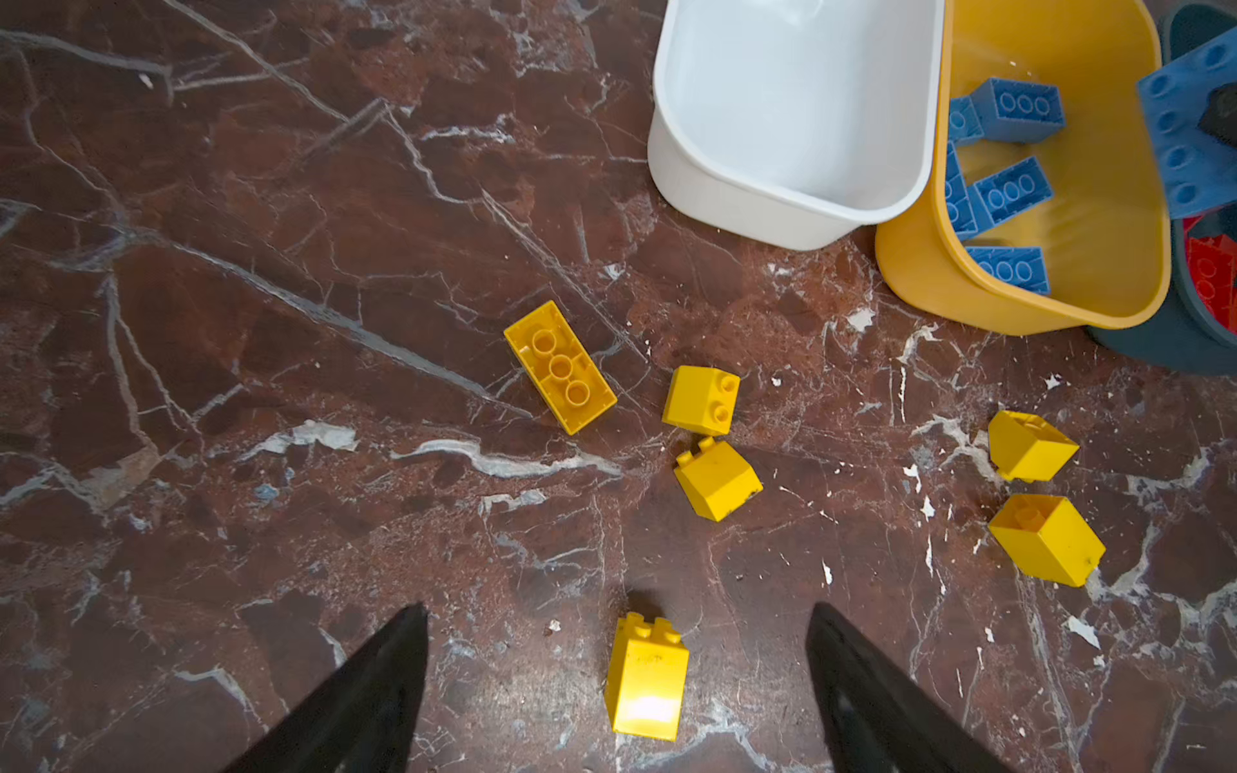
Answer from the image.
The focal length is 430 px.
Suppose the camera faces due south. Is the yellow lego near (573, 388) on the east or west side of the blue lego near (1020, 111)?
east
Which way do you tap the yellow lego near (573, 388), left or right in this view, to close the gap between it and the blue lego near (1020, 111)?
right
